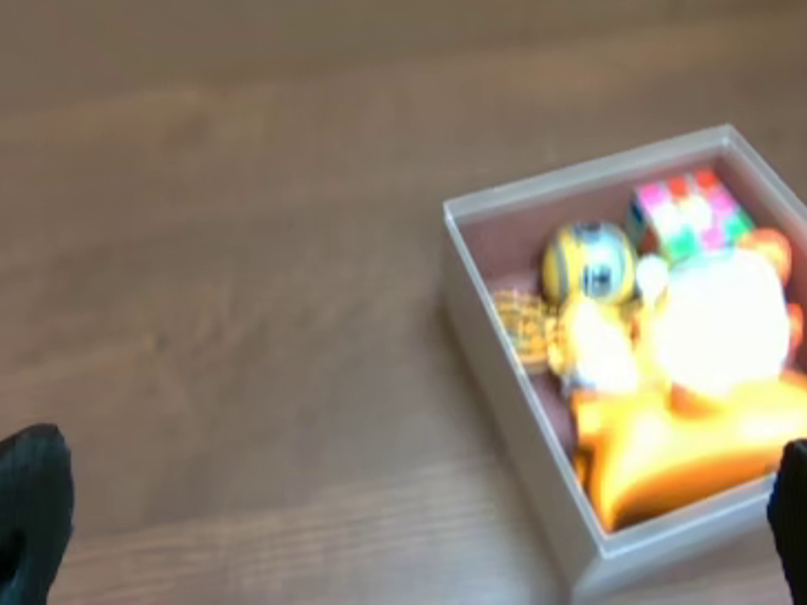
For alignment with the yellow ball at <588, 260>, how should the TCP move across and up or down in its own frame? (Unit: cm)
Right 9.5 centimeters; down 14.3 centimeters
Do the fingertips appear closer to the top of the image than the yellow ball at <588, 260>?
No
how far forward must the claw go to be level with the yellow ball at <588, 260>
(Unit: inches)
11.8 inches
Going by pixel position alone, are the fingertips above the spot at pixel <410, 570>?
Yes
